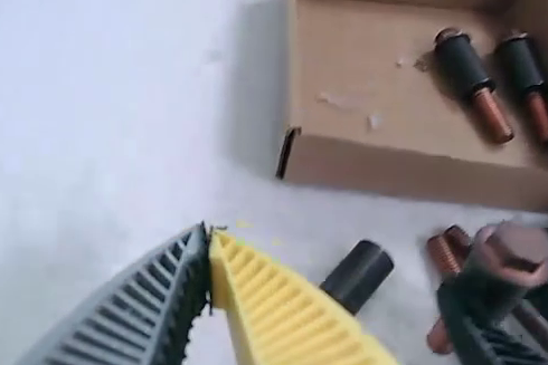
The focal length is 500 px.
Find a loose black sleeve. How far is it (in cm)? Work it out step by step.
Pixel: (358, 276)
Opposite edges: (342, 260), (376, 288)
Span in pixels = sqrt((376 - 342)^2 + (288 - 260)^2) = 44 px
True span ≈ 1.7 cm
Depth = focal length * true span / span in pixels = 500 * 1.7 / 44 = 19.3 cm
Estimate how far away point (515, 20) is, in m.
0.315
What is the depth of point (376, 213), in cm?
24.2
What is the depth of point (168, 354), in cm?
9.1
